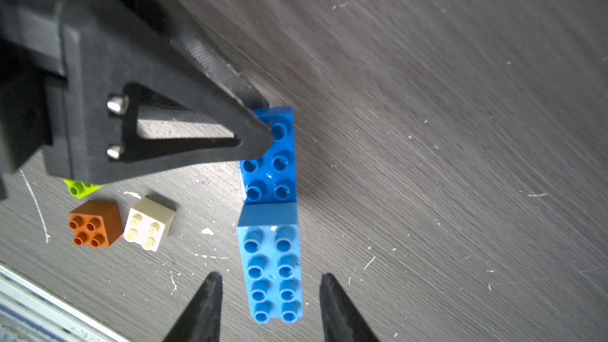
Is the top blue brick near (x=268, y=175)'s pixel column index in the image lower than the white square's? no
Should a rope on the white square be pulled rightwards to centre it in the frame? yes
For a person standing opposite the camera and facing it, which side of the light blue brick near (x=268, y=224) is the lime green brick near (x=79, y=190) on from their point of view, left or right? right
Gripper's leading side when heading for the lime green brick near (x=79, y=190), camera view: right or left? left
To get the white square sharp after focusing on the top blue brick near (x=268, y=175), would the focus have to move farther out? yes
